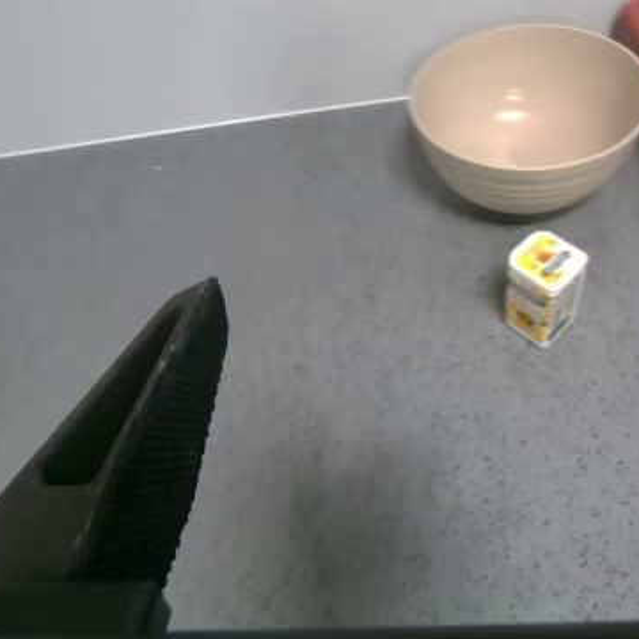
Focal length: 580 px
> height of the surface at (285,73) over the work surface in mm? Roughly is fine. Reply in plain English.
Measured up from the work surface, the surface at (285,73) is at 46 mm.
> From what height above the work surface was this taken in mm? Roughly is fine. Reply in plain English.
The lens's height over the work surface is 395 mm.
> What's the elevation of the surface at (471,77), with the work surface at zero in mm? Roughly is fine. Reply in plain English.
Relative to the work surface, the height of the surface at (471,77) is 68 mm.
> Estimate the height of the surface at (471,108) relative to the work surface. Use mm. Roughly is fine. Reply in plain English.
The surface at (471,108) is 47 mm above the work surface.
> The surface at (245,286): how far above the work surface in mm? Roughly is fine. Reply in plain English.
Measured up from the work surface, the surface at (245,286) is at 0 mm.
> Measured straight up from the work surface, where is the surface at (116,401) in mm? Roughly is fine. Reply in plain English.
Measured up from the work surface, the surface at (116,401) is at 322 mm.
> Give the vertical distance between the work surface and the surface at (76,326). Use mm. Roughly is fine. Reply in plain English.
Relative to the work surface, the height of the surface at (76,326) is 0 mm.
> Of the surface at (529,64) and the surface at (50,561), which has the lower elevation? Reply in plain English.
Of the surface at (529,64) and the surface at (50,561), the surface at (529,64) is lower.
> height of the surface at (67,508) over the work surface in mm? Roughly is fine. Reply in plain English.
Relative to the work surface, the height of the surface at (67,508) is 330 mm.
